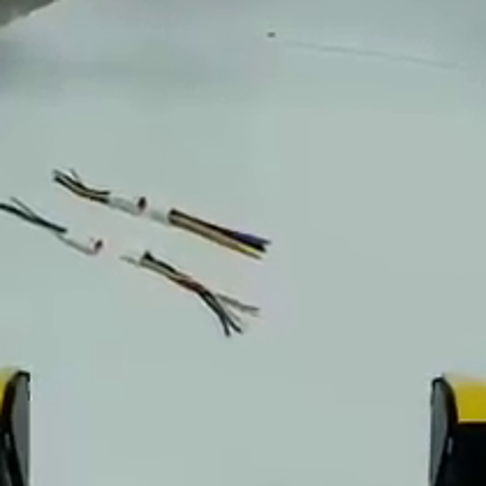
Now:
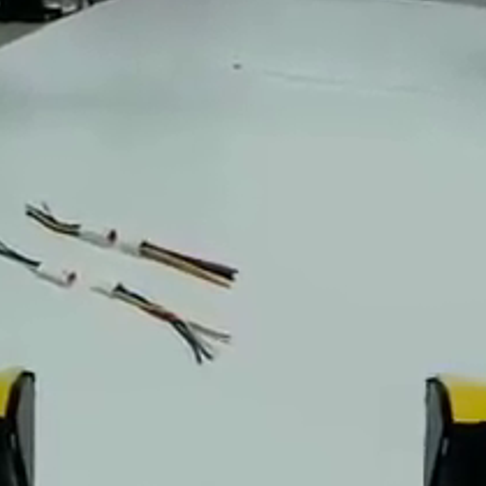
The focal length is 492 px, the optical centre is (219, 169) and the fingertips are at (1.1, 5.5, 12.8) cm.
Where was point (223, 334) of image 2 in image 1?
[251, 306]
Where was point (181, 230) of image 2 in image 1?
[212, 199]
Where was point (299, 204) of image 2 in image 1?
[331, 177]
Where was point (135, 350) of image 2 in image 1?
[161, 321]
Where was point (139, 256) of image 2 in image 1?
[168, 224]
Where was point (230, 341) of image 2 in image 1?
[258, 314]
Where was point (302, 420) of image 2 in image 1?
[328, 398]
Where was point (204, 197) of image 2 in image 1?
[236, 167]
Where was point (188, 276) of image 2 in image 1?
[218, 246]
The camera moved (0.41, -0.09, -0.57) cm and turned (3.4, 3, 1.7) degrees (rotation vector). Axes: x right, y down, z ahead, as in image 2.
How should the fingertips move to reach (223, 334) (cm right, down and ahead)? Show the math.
In image 1: (251, 306)
Lens distortion: small
Without the rotation = (251, 306) rotated by (-3.4, -3, -1.7) degrees = (230, 337)
Parallax in x = 230 - 223 = 7 px, too small to triangulate
Depth ≈ 25.8 cm
Right of the camera ≈ 0.2 cm
Down from the camera ≈ 9.0 cm
Offset = (right, down, depth) - fingertips = (0.2, 9.0, 25.8) - (1.1, 5.5, 12.8) = (-0.9, 3.5, 13.0) cm
If I closed now, would that point be between the fingertips? no
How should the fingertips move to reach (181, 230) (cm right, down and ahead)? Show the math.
In image 1: (212, 199)
Lens distortion: small
Without the rotation = (212, 199) rotated by (-3.4, -3, -1.7) degrees = (187, 229)
Parallax in x = 187 - 181 = 6 px, too small to triangulate
Depth ≈ 34.0 cm
Right of the camera = (x - centre x) * depth / focal length = (181 - 219) * 34.0 / 492 = -2.6 cm
Down from the camera = (y - centre y) * depth / focal length = (230 - 169) * 34.0 / 492 = 4.2 cm
Offset = (right, down, depth) - fingertips = (-2.6, 4.2, 34.0) - (1.1, 5.5, 12.8) = (-3.7, -1.3, 21.2) cm
If I closed now, would that point be between the fingertips? no
